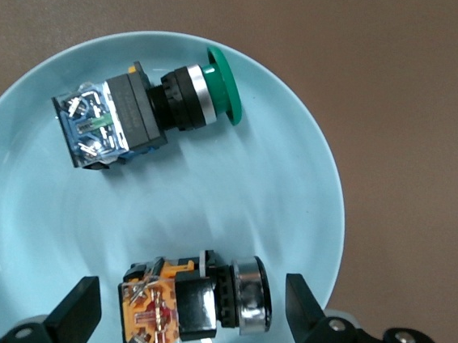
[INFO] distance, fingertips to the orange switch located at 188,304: 2.5 cm
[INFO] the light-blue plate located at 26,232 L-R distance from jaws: 8.5 cm to the left
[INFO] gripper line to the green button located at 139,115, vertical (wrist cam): 8.5 cm up
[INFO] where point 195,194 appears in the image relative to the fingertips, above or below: above
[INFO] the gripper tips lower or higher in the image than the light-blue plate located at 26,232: lower
